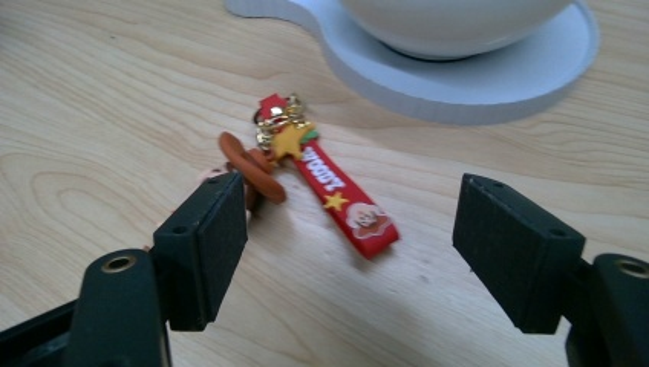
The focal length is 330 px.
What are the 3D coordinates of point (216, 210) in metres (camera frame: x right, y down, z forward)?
(-0.025, 0.006, 0.078)

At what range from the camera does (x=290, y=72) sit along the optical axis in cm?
21.0

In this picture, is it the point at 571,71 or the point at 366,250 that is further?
the point at 571,71

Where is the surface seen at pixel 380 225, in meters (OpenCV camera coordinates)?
(0.023, 0.017, 0.135)

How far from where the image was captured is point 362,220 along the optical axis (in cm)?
13.7

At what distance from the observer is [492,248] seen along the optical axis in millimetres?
85

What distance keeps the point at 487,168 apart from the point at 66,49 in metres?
0.29

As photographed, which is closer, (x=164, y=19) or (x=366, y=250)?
(x=366, y=250)

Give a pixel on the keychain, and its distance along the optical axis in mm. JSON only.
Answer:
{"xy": [306, 173], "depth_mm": 162}

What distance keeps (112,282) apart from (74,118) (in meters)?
0.19

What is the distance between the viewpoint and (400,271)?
139 mm

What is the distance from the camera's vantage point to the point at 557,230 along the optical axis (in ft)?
0.23

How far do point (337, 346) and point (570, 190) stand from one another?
0.13 m

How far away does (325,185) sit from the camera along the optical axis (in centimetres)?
15.4

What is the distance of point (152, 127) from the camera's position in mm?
190

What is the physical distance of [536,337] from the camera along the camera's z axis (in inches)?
4.84

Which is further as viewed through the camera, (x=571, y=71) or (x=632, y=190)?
(x=571, y=71)

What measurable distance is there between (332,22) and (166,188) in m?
0.14

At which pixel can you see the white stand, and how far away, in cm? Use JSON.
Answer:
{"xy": [473, 72], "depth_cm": 18.3}
